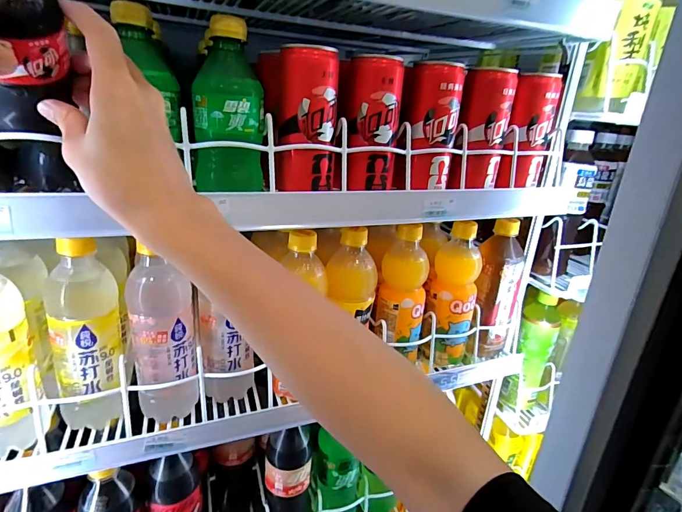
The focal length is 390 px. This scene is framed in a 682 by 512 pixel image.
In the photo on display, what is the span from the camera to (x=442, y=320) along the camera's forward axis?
1.717 ft

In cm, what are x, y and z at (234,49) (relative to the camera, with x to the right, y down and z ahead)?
(-9.3, -18.0, 33.5)

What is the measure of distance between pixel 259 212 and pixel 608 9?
432 millimetres

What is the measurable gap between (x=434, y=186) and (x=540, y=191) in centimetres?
18.2

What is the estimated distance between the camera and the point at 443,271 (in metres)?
0.520

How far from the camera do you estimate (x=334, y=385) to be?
0.240 meters

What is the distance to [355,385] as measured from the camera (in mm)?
238

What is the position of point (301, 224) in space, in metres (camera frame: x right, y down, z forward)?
(-0.039, -0.032, 0.385)

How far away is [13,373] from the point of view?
0.345 m

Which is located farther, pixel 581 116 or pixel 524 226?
pixel 524 226

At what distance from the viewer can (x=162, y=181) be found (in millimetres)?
250

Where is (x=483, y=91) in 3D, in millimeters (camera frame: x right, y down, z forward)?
(158, -182, 427)

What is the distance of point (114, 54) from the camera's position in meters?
0.239

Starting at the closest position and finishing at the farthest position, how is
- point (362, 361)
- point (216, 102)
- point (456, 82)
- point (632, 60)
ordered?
point (362, 361) < point (216, 102) < point (456, 82) < point (632, 60)

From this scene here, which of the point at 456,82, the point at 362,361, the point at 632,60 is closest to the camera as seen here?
the point at 362,361

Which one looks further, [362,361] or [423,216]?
[423,216]

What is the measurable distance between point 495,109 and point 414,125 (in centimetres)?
9.5

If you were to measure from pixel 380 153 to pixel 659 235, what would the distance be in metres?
0.277

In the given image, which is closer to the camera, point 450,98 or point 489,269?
point 450,98

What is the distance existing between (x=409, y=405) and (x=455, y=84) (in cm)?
32.3

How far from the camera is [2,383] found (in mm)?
342

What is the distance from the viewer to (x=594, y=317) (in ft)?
1.435

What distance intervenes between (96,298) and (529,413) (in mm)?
693
